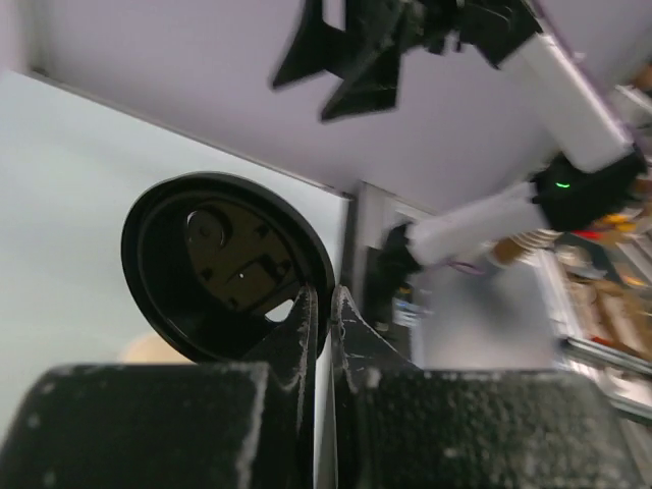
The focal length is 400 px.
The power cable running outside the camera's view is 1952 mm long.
How do the spot at pixel 443,380 and the spot at pixel 71,308 compare, which is closer to the camera? Answer in a sentence.

Between the spot at pixel 443,380 and the spot at pixel 71,308, the one closer to the camera is the spot at pixel 443,380.

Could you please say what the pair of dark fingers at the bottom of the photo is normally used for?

They are normally used for grasping and holding things.

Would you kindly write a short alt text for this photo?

A gripper holding a round black item, with a robot arm behind it.

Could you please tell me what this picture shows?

A dark gripper holds a round black object by its rim above a pale surface, with a black and white robot arm and a cluttered area blurred in the background.

Depth to the round black lid at pixel 173,275, please. In centimeters, please. No need to be exact. Answer in a sentence.

The range from the camera to the round black lid at pixel 173,275 is 17 centimetres.

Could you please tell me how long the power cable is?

The power cable is 1952 mm long.

Tell me the distance from the camera to the spot at pixel 194,205. In centimeters, please. No need to be exact. Answer in a sentence.

Seen from the camera, the spot at pixel 194,205 lies at a depth of 16 centimetres.

